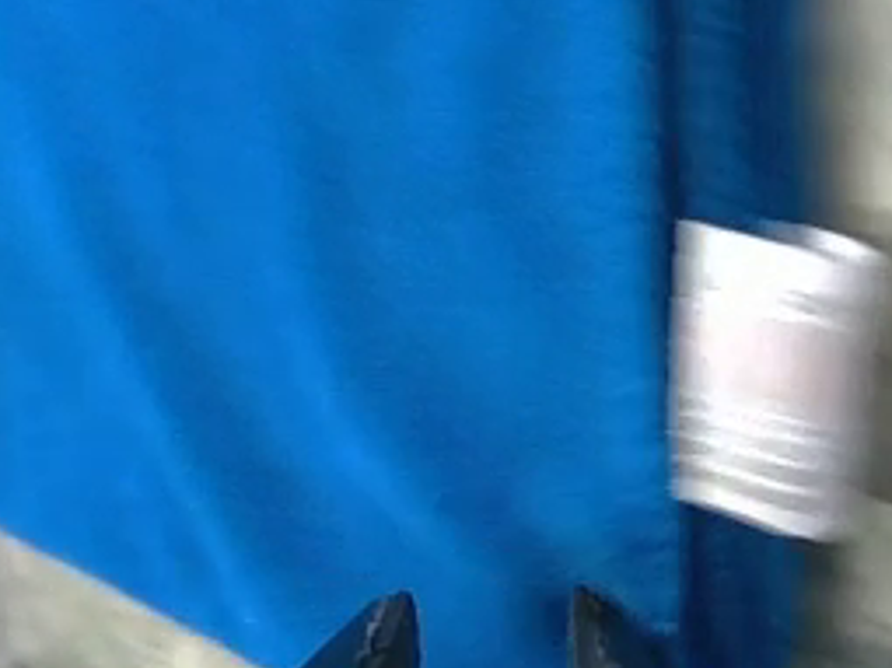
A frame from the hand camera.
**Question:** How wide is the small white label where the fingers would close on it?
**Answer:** 1.8 centimetres.

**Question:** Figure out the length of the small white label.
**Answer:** 2.7 centimetres.

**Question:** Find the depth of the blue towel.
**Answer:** 17.5 centimetres.

